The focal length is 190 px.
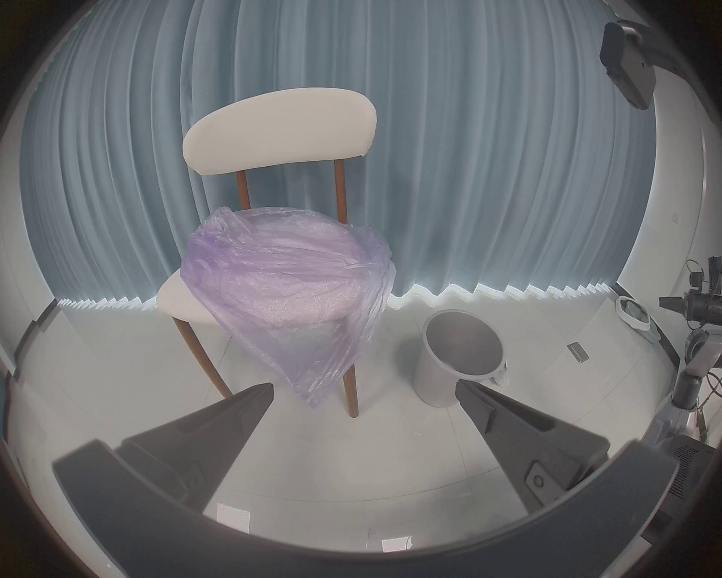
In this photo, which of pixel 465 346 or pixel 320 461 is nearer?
pixel 320 461

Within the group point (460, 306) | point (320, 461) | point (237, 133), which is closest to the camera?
point (237, 133)

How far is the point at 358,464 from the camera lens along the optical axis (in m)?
0.45

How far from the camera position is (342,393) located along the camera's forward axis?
65.2 cm

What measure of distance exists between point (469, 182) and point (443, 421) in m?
0.88

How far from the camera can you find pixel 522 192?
68.2 centimetres

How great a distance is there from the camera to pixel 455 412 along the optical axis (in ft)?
1.82

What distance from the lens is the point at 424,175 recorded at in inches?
26.69

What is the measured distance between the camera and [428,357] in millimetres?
478

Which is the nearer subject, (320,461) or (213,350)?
(320,461)

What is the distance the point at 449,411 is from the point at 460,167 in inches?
35.59

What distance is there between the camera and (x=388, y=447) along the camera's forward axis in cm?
48.8

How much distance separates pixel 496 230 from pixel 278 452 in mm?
1225

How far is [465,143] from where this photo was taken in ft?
1.90

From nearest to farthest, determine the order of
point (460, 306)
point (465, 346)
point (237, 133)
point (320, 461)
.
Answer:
1. point (237, 133)
2. point (320, 461)
3. point (465, 346)
4. point (460, 306)

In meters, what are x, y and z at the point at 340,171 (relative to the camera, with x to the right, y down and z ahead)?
(-0.057, -0.333, 0.497)

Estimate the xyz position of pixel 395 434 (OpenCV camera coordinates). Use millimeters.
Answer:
(109, 456, 521)

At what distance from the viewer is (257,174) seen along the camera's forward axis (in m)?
0.59

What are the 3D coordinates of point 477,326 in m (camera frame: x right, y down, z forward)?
(0.378, 0.120, 0.572)

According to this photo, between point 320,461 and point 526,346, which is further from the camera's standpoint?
point 526,346

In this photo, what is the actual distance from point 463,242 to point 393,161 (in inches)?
19.30

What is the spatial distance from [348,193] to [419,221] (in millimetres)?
323

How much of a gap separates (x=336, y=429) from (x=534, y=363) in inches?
33.68
